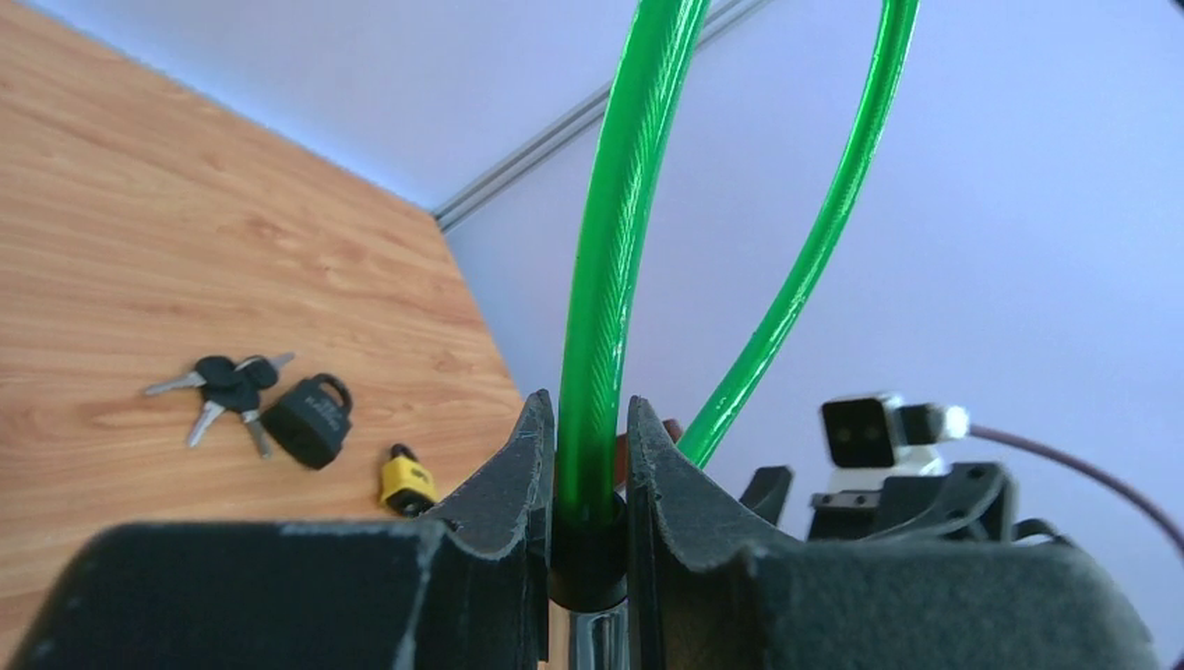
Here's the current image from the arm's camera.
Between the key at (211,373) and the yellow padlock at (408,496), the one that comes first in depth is the key.
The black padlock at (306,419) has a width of 2 in.
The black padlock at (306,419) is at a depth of 17 in.
